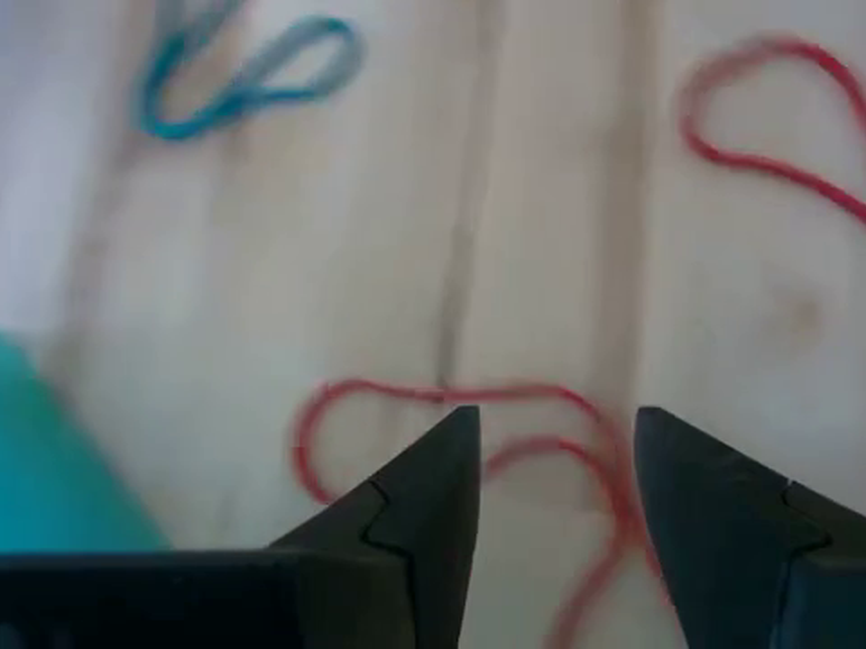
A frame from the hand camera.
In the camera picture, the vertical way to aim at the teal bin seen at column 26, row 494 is down.
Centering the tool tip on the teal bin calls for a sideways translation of thirteen centimetres to the left.
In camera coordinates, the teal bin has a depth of fourteen centimetres.
